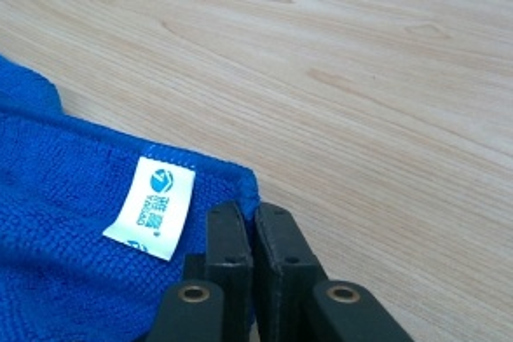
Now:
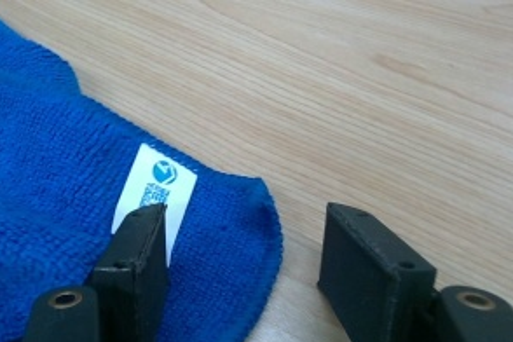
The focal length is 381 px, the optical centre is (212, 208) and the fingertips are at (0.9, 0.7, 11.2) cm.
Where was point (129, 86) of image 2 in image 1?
[97, 100]
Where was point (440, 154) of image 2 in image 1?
[355, 151]
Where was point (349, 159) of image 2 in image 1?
[278, 157]
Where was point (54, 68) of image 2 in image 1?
[44, 89]
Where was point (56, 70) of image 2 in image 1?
[45, 90]
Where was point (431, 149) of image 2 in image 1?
[349, 147]
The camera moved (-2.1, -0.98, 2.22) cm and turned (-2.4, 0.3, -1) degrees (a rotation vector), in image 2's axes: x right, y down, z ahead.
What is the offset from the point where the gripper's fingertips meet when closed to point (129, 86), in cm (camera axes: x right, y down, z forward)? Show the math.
In image 1: (97, 100)
Lens distortion: small
Corrected for the turn = (97, 100) rotated by (2.4, -0.3, 1) degrees = (95, 80)
Shift in x = 95 - 129 = -34 px
Pixels from centre = 95 - 212 = -117 px
Depth = (focal length * move right - pixels from centre * move ahead) / shift = (381 * (-2.1) - (-117) * 2.22) / (-34) = (-800.1 - (-259.74)) / (-34) = -540.36 / (-34) = 15.9 cm
Right of the camera = (x - centre x) * depth / focal length = (129 - 212) * 15.9 / 381 = -3.5 cm
Down from the camera = (y - centre y) * depth / focal length = (86 - 208) * 15.9 / 381 = -5.1 cm
Offset = (right, down, depth) - fingertips = (-3.5, -5.1, 15.9) - (0.9, 0.7, 11.2) = (-4.4, -5.8, 4.7) cm
Would the fingertips close on that exact spot? no
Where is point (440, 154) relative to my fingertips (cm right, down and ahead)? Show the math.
In image 1: (355, 151)
Lens distortion: small
Corrected for the turn = (355, 151) rotated by (2.4, -0.3, 1) degrees = (355, 137)
Shift in x = 355 - 440 = -85 px
Pixels from centre = 355 - 212 = 143 px
Depth = (focal length * move right - pixels from centre * move ahead) / shift = (381 * (-2.1) - 143 * 2.22) / (-85) = (-800.1 - 317.46) / (-85) = -1117.56 / (-85) = 13.1 cm
Right of the camera = (x - centre x) * depth / focal length = (440 - 212) * 13.1 / 381 = 7.8 cm
Down from the camera = (y - centre y) * depth / focal length = (154 - 208) * 13.1 / 381 = -1.9 cm
Offset = (right, down, depth) - fingertips = (7.8, -1.9, 13.1) - (0.9, 0.7, 11.2) = (6.9, -2.6, 1.9) cm
Would the fingertips close on that exact spot? no
